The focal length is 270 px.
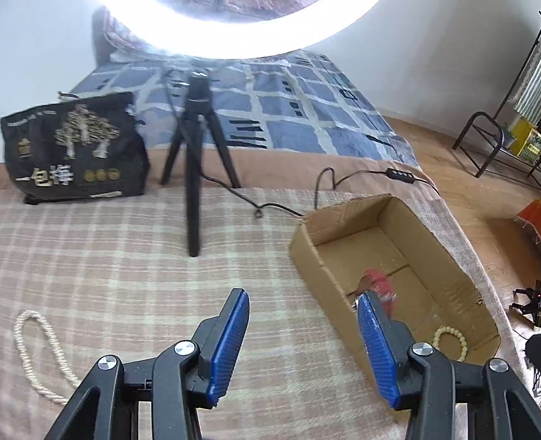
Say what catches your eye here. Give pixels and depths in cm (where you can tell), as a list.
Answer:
- white pearl necklace (39, 354)
- pale bead bracelet (450, 341)
- red-strapped watch (373, 280): 26.2 cm
- open cardboard box (308, 253): 27.7 cm
- black tripod (193, 169): 27.8 cm
- black bag (77, 148): 28.0 cm

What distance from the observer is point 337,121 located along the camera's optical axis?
666 millimetres

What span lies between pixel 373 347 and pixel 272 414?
18.5 centimetres

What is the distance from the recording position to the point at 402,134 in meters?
1.49

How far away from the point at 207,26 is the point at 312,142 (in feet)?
1.32

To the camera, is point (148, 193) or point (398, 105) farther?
point (398, 105)

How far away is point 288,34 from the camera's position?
0.19m

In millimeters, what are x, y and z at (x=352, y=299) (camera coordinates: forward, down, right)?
(300, 94, 96)

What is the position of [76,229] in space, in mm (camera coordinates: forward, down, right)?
(296, 10, -264)

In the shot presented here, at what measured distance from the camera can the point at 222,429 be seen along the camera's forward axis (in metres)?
0.19

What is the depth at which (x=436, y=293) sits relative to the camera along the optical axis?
0.31m

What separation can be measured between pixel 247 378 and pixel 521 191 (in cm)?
248.5

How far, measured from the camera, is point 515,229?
1095 millimetres

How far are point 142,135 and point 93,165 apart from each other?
186 millimetres

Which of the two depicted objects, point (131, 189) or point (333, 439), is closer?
point (333, 439)

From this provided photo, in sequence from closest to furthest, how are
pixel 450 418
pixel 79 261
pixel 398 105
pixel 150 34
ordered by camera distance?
1. pixel 450 418
2. pixel 150 34
3. pixel 79 261
4. pixel 398 105

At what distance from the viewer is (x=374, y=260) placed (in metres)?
0.34

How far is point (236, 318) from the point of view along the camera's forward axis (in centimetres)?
9.7
